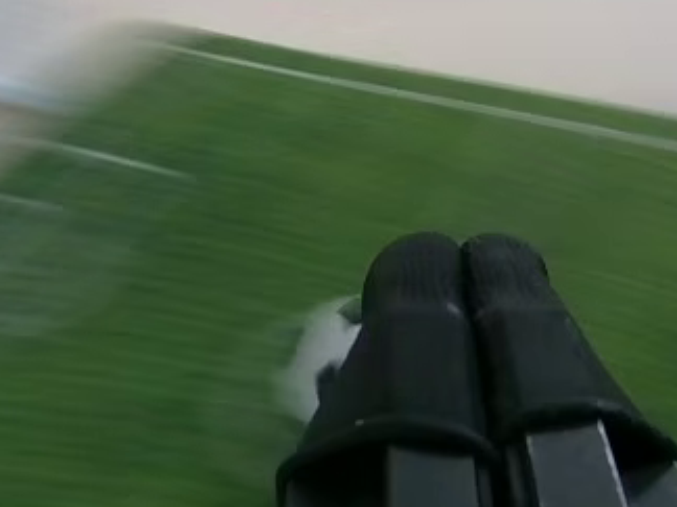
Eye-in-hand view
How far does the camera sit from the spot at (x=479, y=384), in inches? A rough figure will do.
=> 3
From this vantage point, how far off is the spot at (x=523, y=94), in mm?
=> 206
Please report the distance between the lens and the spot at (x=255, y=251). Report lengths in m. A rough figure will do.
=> 0.18
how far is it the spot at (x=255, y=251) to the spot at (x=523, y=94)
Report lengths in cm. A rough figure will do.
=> 8
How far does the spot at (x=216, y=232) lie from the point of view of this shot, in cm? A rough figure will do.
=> 19
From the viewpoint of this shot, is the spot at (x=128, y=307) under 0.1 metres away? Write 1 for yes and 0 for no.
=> 0
